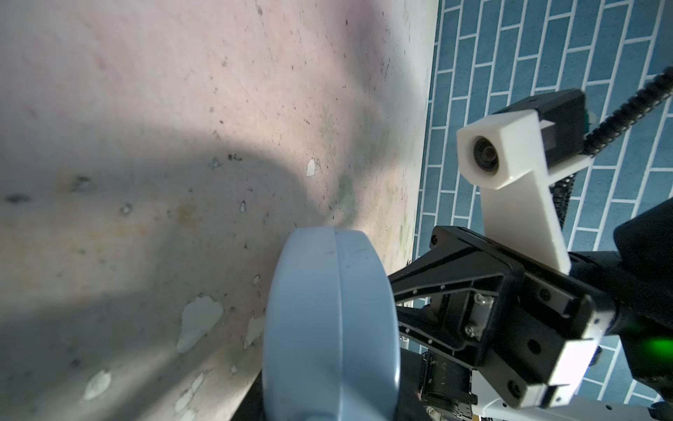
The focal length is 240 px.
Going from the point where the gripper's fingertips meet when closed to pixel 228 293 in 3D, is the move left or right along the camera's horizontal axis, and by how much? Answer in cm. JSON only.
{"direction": "left", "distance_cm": 4.3}

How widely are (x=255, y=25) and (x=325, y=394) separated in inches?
4.97

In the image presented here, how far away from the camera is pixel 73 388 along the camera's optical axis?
6.0cm

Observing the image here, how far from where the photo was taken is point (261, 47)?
0.325ft

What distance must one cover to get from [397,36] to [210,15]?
0.253 metres

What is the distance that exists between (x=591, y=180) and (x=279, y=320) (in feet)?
2.353

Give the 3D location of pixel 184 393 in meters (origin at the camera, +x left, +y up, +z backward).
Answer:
(0.054, -0.059, -0.088)

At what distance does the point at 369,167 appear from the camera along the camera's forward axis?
238mm

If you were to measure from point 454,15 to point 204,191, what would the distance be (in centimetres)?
73.0

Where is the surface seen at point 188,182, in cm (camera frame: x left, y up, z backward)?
(4.8, 1.4, -8.0)

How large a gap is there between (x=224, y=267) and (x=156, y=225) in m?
0.031

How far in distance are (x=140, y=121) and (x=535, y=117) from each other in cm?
15.8

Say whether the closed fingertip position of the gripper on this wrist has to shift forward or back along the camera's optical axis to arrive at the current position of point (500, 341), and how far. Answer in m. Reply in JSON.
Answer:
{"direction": "forward", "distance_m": 0.046}

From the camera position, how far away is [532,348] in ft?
0.420

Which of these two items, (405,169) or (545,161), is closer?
(545,161)

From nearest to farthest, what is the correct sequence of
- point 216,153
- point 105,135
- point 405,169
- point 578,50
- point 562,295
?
point 105,135, point 216,153, point 562,295, point 405,169, point 578,50

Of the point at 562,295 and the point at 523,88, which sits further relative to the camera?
the point at 523,88

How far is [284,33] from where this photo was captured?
0.359 ft

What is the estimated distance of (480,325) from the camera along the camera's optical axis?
0.141 metres

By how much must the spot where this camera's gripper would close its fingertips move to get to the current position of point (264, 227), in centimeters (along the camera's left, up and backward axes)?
(3.2, 5.0, -2.0)

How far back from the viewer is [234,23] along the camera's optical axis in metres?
0.087

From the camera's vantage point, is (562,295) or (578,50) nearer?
(562,295)

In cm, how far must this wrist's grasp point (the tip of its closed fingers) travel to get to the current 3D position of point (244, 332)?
4.4

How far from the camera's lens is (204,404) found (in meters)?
0.097

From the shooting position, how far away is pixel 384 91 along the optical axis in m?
0.247

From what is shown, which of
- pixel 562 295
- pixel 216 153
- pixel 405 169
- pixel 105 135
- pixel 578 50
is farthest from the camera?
pixel 578 50

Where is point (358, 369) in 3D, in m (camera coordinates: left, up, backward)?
(-0.009, -0.039, -0.068)
